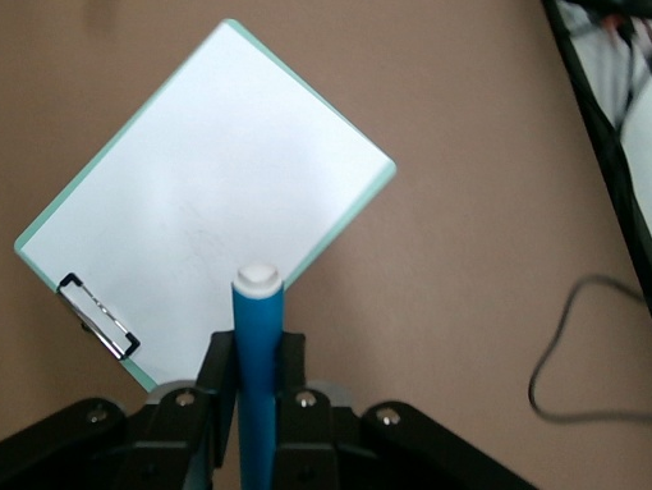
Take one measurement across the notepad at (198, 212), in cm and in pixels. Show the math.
Real size ≈ 30.5 cm
Opposite edges: (90, 328), (314, 91)
Size in pixels = √((314 − 90)² + (328 − 91)²) = 326 px
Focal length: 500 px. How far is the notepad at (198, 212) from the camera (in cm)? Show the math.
Depth = focal length × real size ÷ size in pixels = 500 × 30.5 ÷ 326 = 46.8 cm
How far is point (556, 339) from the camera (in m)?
0.433
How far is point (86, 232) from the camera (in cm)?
47.3
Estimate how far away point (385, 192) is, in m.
0.459
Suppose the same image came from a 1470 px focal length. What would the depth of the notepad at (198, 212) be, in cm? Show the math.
Depth = focal length × real size ÷ size in pixels = 1470 × 30.5 ÷ 326 = 137.5 cm
